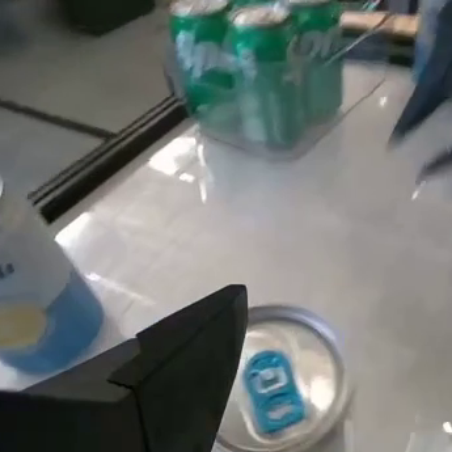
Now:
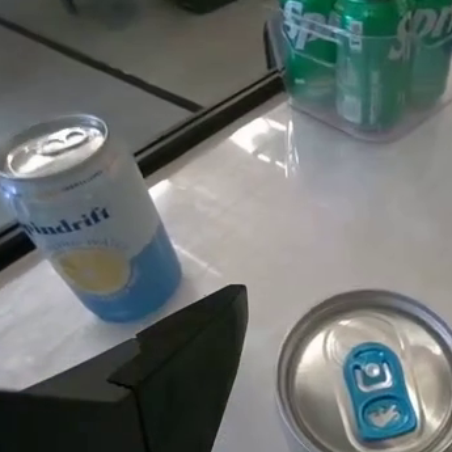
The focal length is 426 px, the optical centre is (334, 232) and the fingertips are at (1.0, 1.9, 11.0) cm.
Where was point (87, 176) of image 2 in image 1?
out of view
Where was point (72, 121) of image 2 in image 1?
out of view
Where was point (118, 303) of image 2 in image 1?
[38, 354]
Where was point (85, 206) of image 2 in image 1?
out of view
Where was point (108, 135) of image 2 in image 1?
[3, 190]
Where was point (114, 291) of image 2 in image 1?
[32, 343]
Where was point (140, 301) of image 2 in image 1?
[62, 349]
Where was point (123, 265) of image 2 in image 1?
[38, 315]
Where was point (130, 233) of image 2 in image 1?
[40, 284]
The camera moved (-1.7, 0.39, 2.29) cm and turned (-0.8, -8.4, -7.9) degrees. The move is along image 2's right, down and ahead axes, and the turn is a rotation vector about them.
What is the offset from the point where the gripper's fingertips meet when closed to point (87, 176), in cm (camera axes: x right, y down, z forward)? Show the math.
Same point in image 1: out of view, so can't triangulate
Depth ≈ 20.4 cm
Right of the camera ≈ -12.0 cm
Down from the camera ≈ -2.7 cm
From the fingertips = (right, down, depth) − fingertips = (-12.0, -2.7, 20.4) − (1.0, 1.9, 11.0) = (-13.0, -4.6, 9.4) cm
Between the fingers? no
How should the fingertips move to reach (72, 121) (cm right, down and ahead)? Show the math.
Same point in image 1: out of view, so can't triangulate
Depth ≈ 22.8 cm
Right of the camera ≈ -14.2 cm
Down from the camera ≈ -6.0 cm
From the fingertips = (right, down, depth) − fingertips = (-14.2, -6.0, 22.8) − (1.0, 1.9, 11.0) = (-15.2, -7.9, 11.8) cm
Between the fingers? no
